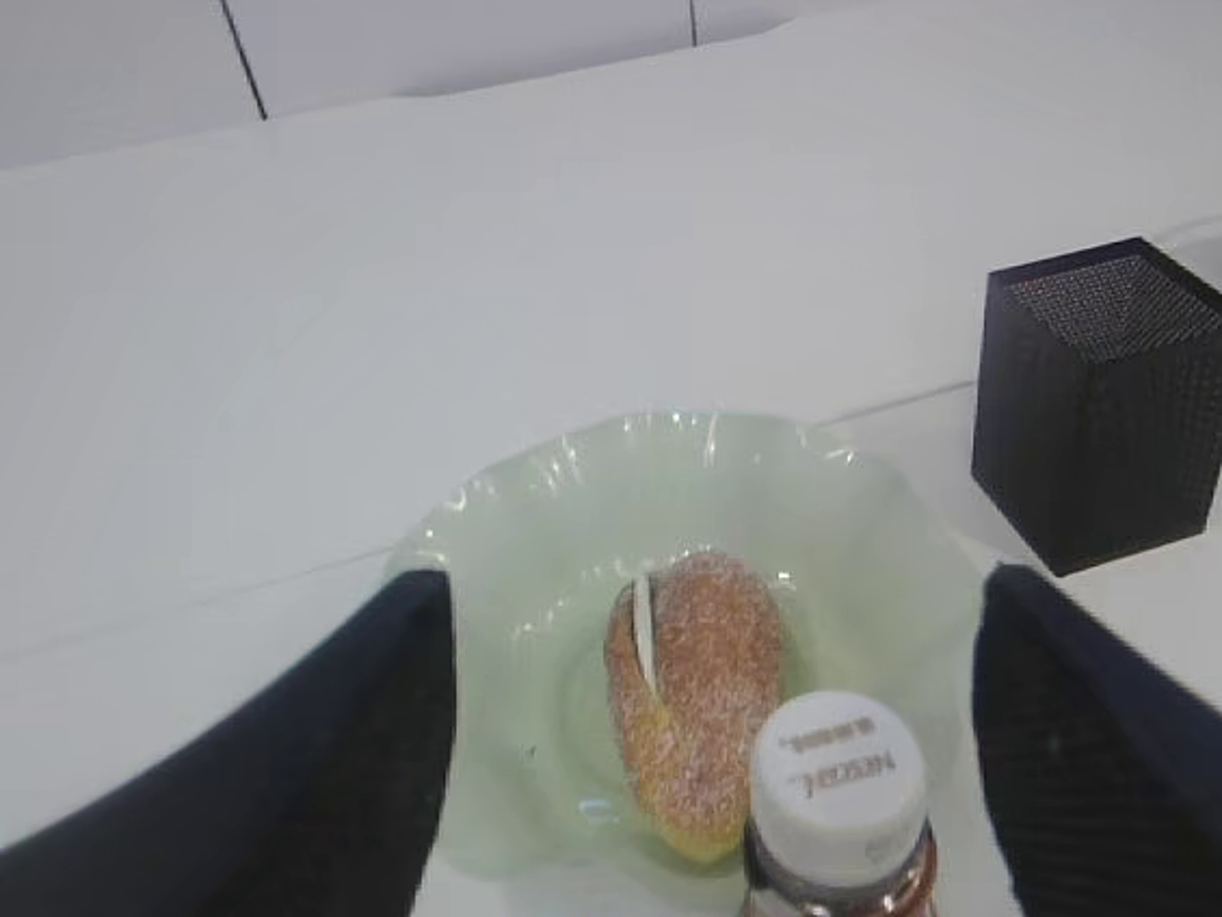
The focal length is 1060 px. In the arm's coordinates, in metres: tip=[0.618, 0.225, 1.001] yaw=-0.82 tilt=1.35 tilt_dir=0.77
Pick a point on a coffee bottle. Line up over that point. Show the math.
Coffee bottle: at (840, 812)
Spot straight below the gripper: below the image
Error right in the image ≈ 0.020 m
Error up in the image ≈ 0.028 m
Image right, in the arm's axes = (cos(yaw), sin(yaw)) = (cos(-0.82), sin(-0.82)) = (0.682, -0.731)
Image up, in the arm's axes = (-sin(yaw), cos(yaw)) = (0.731, 0.682)
Move = error right × image right + error up × image up = 0.020 × (0.682, -0.731) + 0.028 × (0.731, 0.682) = (0.034, 0.004) m
Goal = tip + move = (0.618, 0.225) + (0.034, 0.004) = (0.652, 0.229) m
Length of the move = √(0.034² + 0.004²) = 0.034 m
Lined up before the move (within 0.02 m)? 0.034 ≥ 0.02, so no
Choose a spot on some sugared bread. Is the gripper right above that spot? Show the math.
Sugared bread: at (693, 690)
Spot straight below the gripper: below the image
Error right in the image ≈ -0.012 m
Error up in the image ≈ 0.140 m
Image right, in the arm's axes = (cos(yaw), sin(yaw)) = (cos(-0.82), sin(-0.82)) = (0.682, -0.731)
Image up, in the arm's axes = (-sin(yaw), cos(yaw)) = (0.731, 0.682)
Move = error right × image right + error up × image up = -0.012 × (0.682, -0.731) + 0.140 × (0.731, 0.682) = (0.094, 0.104) m
Goal = tip + move = (0.618, 0.225) + (0.094, 0.104) = (0.712, 0.329) m
Length of the move = √(0.094² + 0.104²) = 0.140 m
Lined up (within 0.02 m)? 0.140 ≥ 0.02, so no
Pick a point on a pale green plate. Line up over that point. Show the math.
Pale green plate: at (868, 574)
Spot straight below the gripper: below the image
Error right in the image ≈ 0.053 m
Error up in the image ≈ 0.216 m
Image right, in the arm's axes = (cos(yaw), sin(yaw)) = (cos(-0.82), sin(-0.82)) = (0.682, -0.731)
Image up, in the arm's axes = (-sin(yaw), cos(yaw)) = (0.731, 0.682)
Move = error right × image right + error up × image up = 0.053 × (0.682, -0.731) + 0.216 × (0.731, 0.682) = (0.194, 0.109) m
Goal = tip + move = (0.618, 0.225) + (0.194, 0.109) = (0.812, 0.334) m
Length of the move = √(0.194² + 0.109²) = 0.223 m
Lined up before the move (within 0.02 m)? 0.223 ≥ 0.02, so no
